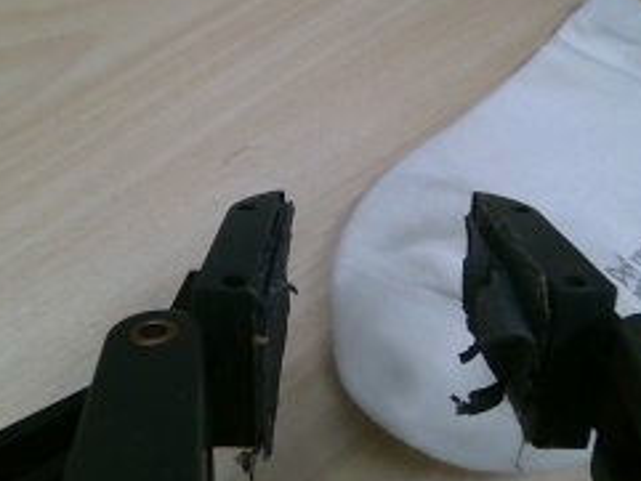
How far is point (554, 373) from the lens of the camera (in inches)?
2.73

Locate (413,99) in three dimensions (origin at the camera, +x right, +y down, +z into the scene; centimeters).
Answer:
(2.7, -4.1, 16.7)

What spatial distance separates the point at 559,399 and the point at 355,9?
0.148 metres

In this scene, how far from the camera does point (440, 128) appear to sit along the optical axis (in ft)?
0.534

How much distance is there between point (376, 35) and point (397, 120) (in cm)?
3.5

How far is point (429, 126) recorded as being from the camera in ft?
0.533

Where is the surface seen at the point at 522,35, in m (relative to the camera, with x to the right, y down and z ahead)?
(0.067, -0.068, 0.185)

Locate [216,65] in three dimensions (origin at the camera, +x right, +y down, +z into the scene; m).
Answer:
(-0.030, -0.051, 0.165)

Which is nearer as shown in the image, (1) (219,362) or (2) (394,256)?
(1) (219,362)

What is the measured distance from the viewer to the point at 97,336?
12.5 cm

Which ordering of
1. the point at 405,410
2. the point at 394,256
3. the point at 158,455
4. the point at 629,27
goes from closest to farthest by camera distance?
the point at 158,455
the point at 405,410
the point at 394,256
the point at 629,27

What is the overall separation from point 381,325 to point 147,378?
0.072m

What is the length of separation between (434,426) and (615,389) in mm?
53

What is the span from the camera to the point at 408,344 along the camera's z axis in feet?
0.406

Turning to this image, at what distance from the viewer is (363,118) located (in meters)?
0.161

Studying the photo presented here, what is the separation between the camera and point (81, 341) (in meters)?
0.124

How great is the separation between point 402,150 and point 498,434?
78 millimetres

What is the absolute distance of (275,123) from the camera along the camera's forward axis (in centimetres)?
15.7

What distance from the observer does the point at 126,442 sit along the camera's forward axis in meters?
0.055

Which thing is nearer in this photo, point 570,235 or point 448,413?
point 448,413

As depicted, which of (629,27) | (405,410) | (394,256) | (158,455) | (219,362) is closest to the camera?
(158,455)

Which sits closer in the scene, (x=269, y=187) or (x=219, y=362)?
(x=219, y=362)

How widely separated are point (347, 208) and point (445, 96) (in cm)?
5.1
